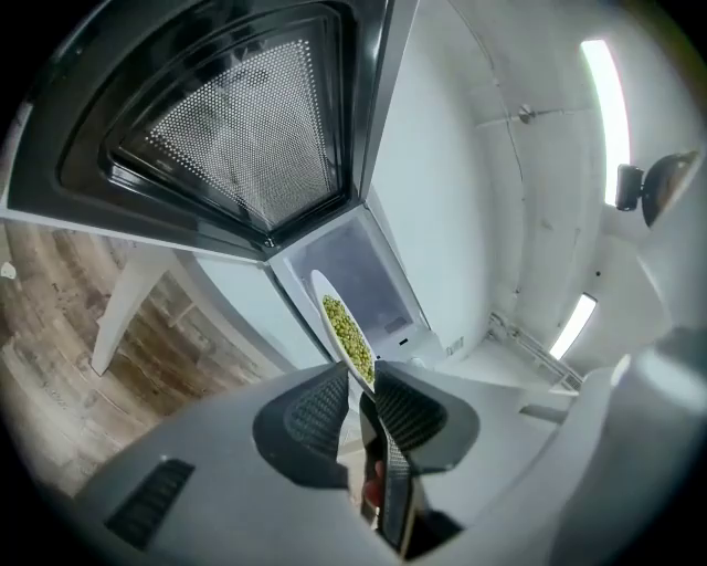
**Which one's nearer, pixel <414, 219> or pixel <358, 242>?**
Pixel <358, 242>.

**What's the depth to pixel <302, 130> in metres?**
Roughly 0.108 meters.

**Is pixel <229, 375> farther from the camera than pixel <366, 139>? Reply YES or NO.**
YES.

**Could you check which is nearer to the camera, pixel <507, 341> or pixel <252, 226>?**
Pixel <252, 226>.

